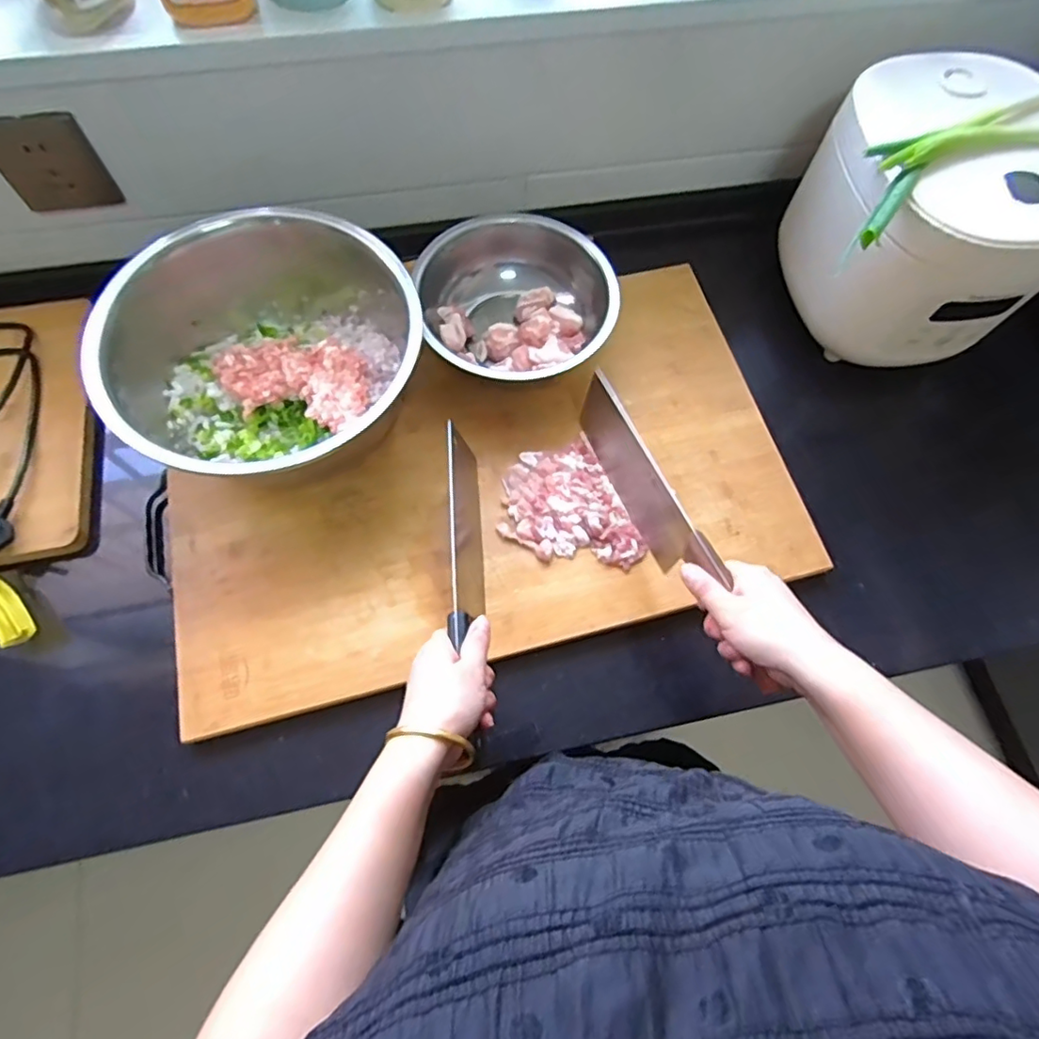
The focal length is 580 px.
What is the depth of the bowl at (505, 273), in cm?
60.5
